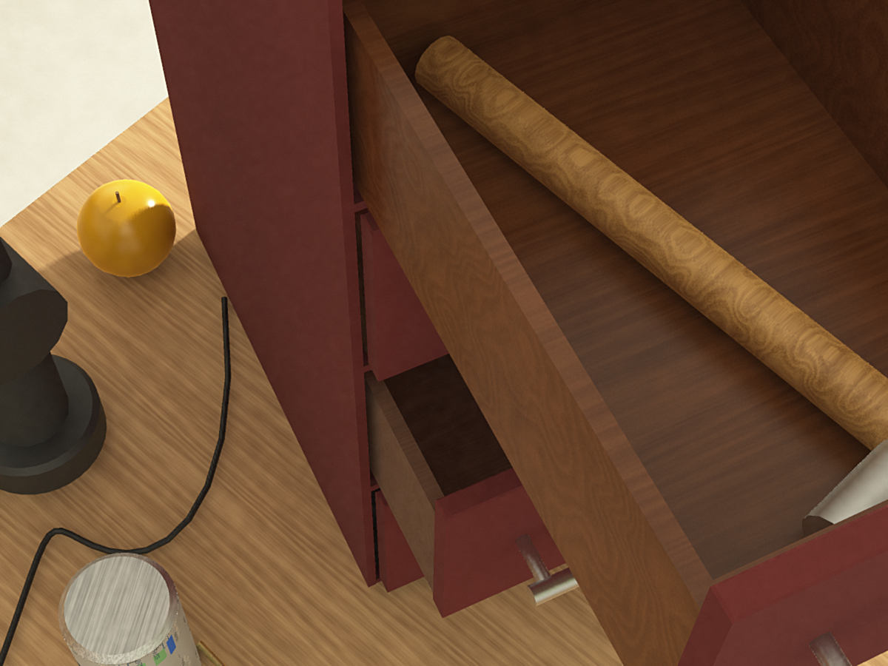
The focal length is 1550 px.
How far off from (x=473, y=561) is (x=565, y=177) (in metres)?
0.24

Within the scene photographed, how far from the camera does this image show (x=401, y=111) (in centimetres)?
54.7

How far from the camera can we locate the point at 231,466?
1.04 m

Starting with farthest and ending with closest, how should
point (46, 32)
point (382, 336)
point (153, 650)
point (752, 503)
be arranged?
1. point (46, 32)
2. point (153, 650)
3. point (382, 336)
4. point (752, 503)

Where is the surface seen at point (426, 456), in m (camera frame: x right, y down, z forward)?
(-0.010, 0.070, 0.886)

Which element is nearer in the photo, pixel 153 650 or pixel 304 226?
pixel 304 226

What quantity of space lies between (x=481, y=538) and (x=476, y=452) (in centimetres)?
12.4

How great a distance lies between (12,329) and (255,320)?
0.18 m

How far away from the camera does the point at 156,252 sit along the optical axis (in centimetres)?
108.5

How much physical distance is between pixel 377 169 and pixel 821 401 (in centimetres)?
19.3

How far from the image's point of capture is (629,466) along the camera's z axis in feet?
1.55

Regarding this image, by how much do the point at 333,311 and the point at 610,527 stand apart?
28.4 centimetres

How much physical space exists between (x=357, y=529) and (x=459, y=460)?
0.320 ft

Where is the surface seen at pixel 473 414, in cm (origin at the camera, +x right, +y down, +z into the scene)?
(1.7, 4.7, 90.0)

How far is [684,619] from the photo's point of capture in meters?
0.47

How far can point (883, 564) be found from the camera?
17.52 inches

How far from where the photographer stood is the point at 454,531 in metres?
0.74

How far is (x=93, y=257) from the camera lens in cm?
108.3

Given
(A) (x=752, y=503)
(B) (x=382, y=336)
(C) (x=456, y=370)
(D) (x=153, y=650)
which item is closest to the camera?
(A) (x=752, y=503)

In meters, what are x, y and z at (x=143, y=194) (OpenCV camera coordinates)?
(-0.210, -0.096, 1.082)

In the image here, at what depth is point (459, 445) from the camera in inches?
35.02

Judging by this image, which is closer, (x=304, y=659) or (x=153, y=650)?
(x=153, y=650)
